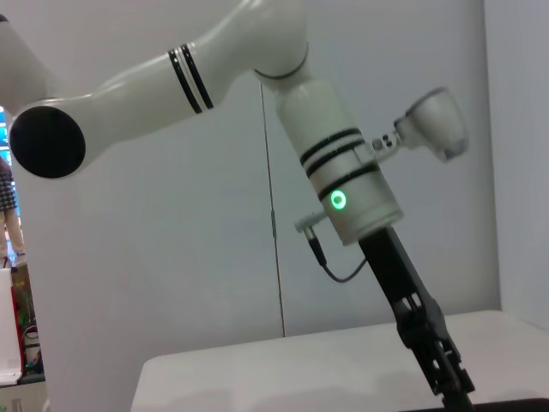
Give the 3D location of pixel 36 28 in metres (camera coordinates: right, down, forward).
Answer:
(-0.357, -0.262, 0.769)

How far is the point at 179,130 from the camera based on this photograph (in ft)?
2.618

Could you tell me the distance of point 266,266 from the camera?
828 mm

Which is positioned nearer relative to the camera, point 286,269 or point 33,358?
point 286,269

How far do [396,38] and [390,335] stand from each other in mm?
461

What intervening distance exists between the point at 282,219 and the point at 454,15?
1.363ft

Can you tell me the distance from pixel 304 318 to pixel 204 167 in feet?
0.953

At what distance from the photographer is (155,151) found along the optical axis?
0.799m

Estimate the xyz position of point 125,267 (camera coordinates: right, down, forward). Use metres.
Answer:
(-0.241, 0.093, 0.812)

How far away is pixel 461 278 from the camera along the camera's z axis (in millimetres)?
866

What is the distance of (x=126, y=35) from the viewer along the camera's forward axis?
2.568 ft

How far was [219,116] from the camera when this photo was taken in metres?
0.801

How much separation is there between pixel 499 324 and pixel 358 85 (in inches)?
17.05

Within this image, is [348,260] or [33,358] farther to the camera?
[33,358]

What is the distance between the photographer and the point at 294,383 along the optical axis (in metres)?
0.669

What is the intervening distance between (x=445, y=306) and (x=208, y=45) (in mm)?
640

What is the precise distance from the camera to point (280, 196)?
0.820 m

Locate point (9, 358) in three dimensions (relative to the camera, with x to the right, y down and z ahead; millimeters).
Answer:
(-1045, 584, 2026)

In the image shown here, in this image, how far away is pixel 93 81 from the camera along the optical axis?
2.568ft

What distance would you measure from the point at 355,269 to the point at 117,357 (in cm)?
40.4

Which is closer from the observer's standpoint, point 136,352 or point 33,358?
point 136,352
